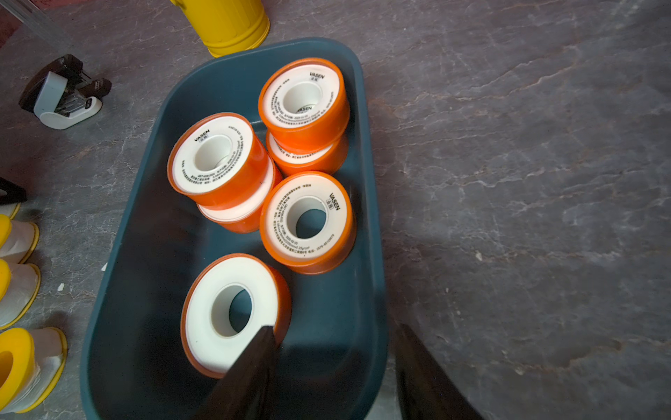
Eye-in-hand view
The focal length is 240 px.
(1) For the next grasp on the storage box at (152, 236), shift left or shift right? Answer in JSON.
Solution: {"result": "left"}
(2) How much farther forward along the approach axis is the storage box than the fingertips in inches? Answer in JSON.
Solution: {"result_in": 3.0}
